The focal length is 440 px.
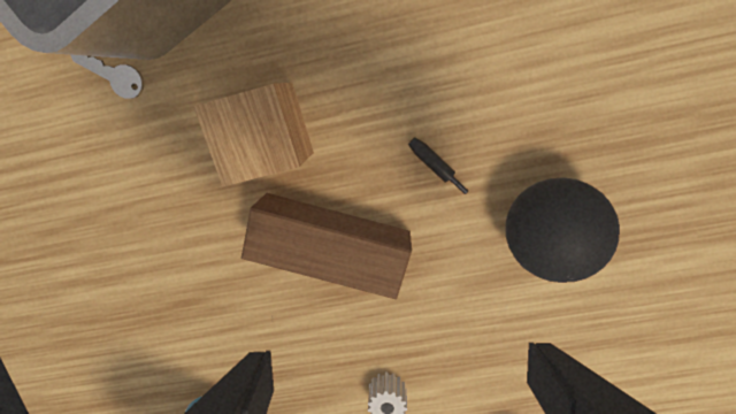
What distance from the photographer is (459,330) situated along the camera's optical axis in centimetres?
29.2

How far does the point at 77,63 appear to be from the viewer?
0.26 m

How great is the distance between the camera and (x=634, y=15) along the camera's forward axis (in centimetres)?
23.3

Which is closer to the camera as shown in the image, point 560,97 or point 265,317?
point 560,97

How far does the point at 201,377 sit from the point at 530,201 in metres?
0.25

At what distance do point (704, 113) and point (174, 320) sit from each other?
350 mm

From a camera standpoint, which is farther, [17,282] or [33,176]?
[17,282]

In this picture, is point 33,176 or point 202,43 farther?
point 33,176

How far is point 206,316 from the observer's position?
0.30 metres

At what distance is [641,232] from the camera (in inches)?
10.48

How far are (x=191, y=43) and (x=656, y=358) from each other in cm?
35.0

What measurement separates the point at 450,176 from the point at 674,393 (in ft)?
0.72

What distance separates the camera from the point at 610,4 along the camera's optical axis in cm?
23.2

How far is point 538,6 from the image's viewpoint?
23.4cm

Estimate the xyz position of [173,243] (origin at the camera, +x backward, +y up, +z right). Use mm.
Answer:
(-286, -24, -127)

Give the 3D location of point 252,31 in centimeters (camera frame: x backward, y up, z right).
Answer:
(-24.6, 9.8, -6.5)

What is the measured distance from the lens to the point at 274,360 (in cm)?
30.8
